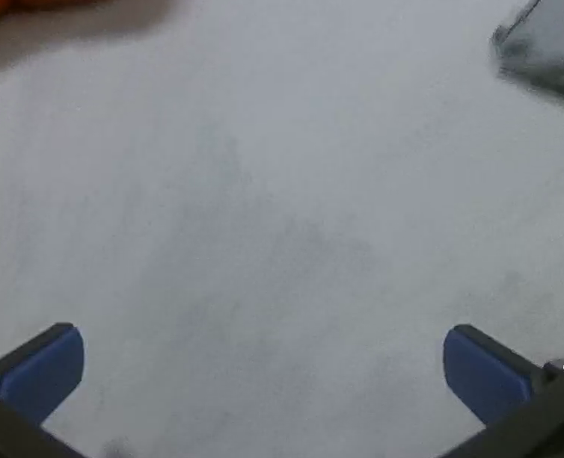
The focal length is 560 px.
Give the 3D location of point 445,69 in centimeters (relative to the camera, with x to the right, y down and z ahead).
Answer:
(12.1, -11.6, 39.0)

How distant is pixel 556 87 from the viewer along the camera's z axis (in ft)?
1.21

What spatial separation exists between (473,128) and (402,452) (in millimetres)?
221

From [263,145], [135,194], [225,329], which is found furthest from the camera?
[263,145]

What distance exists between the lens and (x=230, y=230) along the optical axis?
0.25 m

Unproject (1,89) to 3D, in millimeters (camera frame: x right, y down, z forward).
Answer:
(-181, -89, 324)

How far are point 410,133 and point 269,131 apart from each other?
0.273ft

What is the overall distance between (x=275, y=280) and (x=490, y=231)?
0.370 feet

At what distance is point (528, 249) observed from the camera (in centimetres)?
25.9

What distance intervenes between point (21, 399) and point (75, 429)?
0.09 m

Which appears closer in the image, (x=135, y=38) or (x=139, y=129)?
(x=139, y=129)

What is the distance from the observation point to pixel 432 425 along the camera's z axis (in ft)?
0.62

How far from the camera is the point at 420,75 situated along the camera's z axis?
1.246ft

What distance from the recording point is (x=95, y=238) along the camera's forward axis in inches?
9.54

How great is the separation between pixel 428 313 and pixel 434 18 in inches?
13.18

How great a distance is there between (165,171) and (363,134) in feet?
0.38

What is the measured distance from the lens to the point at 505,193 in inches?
11.38

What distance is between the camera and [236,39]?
396 mm

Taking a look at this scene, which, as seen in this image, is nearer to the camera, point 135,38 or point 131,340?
point 131,340

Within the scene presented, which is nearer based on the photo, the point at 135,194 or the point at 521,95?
the point at 135,194

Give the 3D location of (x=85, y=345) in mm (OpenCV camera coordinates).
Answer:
(-74, 45, 203)

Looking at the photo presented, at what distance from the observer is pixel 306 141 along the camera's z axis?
1.012 ft

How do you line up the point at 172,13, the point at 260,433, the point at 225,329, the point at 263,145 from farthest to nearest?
the point at 172,13, the point at 263,145, the point at 225,329, the point at 260,433
